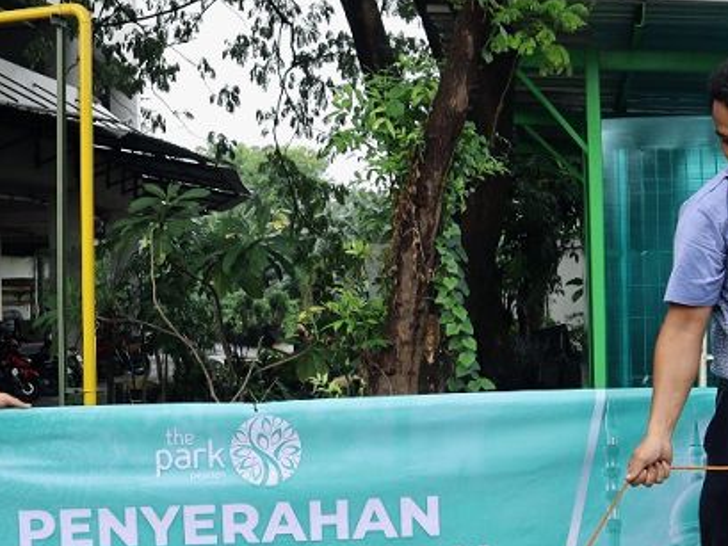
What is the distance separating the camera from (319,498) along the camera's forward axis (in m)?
4.22

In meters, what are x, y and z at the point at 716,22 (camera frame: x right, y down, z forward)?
(2.12, -1.50, 8.84)

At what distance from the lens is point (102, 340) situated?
430 inches

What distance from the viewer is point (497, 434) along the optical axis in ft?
14.1

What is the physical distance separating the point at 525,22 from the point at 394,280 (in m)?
1.65

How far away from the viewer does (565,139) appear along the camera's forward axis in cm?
1138

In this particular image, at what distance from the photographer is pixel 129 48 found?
1531cm

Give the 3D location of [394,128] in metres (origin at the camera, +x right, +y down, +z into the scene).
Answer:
(0.18, -0.86, 8.72)

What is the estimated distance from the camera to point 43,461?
421cm

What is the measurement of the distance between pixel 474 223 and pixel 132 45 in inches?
222

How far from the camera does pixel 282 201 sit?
955cm

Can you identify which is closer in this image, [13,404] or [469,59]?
[13,404]

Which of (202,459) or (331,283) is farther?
(331,283)

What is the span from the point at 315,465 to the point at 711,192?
53.8 inches

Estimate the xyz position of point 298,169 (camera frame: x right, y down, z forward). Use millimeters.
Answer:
(-459, -707, 9948)

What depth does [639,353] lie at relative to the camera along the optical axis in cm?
919

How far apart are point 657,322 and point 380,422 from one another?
524cm

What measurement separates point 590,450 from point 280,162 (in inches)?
227

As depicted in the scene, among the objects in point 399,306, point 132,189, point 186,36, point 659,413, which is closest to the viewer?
point 659,413

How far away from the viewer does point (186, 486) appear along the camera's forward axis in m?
4.22

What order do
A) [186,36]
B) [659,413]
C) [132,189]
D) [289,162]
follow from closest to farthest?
1. [659,413]
2. [289,162]
3. [186,36]
4. [132,189]

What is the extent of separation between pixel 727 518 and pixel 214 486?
1463 millimetres

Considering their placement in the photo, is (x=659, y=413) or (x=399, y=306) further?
(x=399, y=306)
